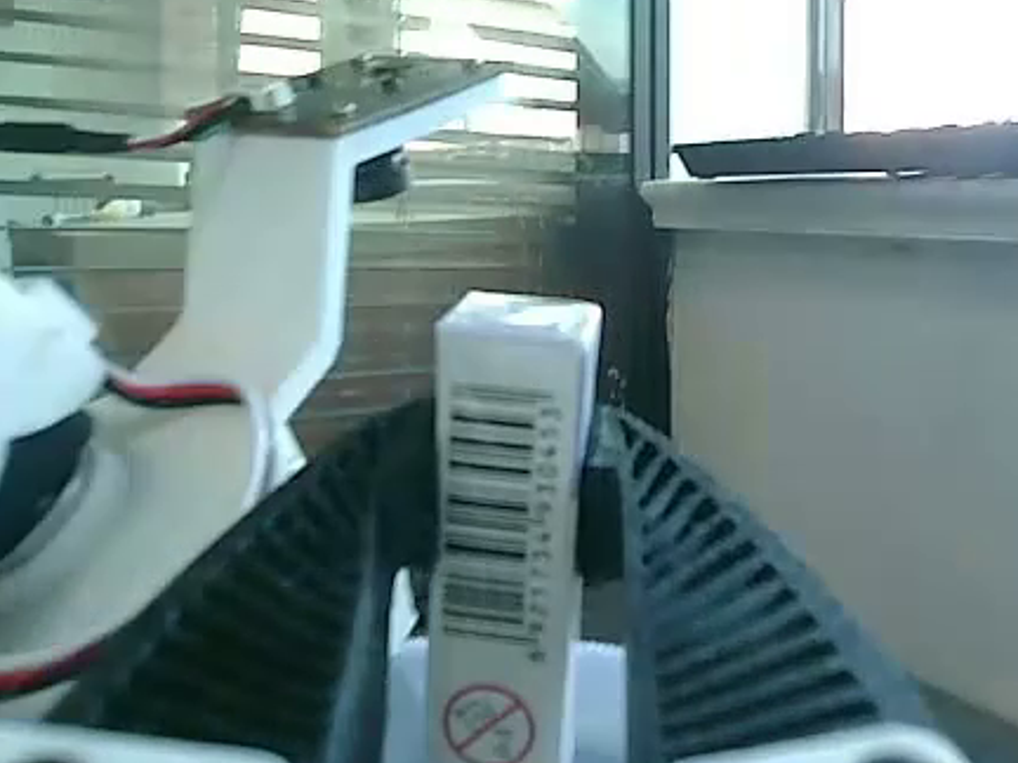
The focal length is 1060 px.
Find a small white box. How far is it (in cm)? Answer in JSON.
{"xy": [507, 535], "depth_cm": 11.8}
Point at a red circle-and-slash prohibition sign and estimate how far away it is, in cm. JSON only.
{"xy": [484, 728], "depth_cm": 12.4}
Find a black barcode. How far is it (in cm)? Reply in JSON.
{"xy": [479, 493], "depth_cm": 11.8}
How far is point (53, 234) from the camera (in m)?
0.602
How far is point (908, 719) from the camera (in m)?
0.080
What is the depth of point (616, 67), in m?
0.791
